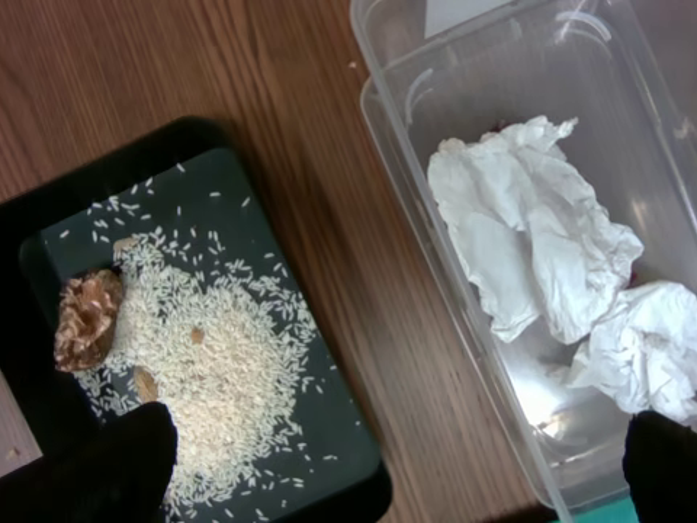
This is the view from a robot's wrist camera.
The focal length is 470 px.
So how far away from us is the black tray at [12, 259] in this picture? Round it.
Approximately 12 in.
Which direction, left or right, aligns the end effector with the black tray?
Left, that's it.
